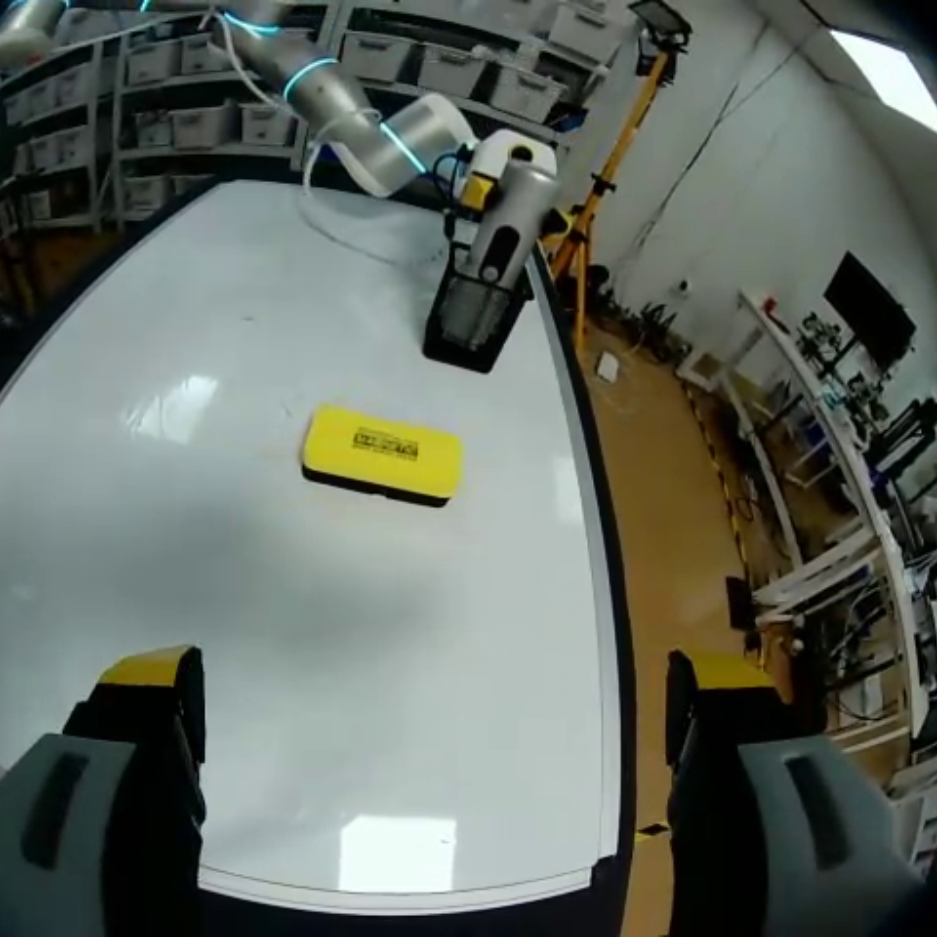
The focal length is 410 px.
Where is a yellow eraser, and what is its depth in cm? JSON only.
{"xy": [354, 449], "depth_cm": 27.9}
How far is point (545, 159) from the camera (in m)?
0.30
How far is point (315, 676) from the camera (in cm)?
21.2
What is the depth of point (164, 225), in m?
0.42
